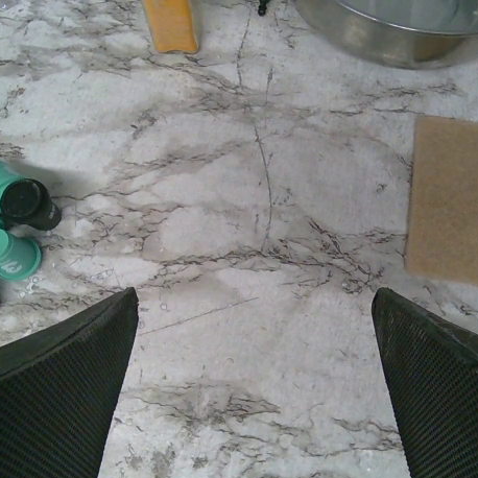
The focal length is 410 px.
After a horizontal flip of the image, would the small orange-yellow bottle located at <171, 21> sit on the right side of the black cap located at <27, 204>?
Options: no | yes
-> no
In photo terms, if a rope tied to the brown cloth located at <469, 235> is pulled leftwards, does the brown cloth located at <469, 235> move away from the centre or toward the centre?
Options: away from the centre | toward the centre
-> toward the centre
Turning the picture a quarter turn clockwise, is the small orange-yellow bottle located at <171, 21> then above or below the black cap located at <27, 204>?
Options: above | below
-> below
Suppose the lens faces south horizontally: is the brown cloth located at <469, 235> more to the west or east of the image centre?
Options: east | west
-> west
